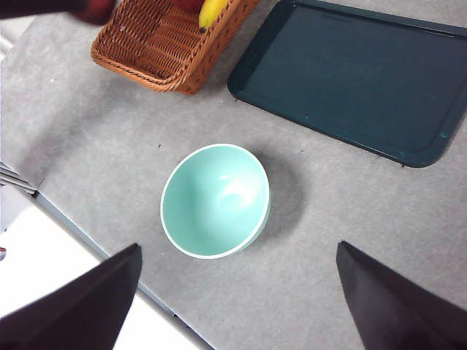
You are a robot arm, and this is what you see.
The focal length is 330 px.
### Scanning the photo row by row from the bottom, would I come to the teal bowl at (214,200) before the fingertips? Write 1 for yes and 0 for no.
0

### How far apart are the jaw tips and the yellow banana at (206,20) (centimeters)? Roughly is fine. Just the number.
39

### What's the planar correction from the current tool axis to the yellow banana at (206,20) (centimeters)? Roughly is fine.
left 4, up 10

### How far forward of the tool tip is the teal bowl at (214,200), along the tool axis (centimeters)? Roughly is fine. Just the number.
25

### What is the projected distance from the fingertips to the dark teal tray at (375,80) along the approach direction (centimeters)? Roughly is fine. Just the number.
28

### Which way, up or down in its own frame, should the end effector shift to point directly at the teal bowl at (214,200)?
down

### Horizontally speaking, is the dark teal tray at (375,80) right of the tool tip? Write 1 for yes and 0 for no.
1

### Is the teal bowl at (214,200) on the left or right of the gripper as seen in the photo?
left

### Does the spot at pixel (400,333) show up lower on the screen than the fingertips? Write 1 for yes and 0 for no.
1

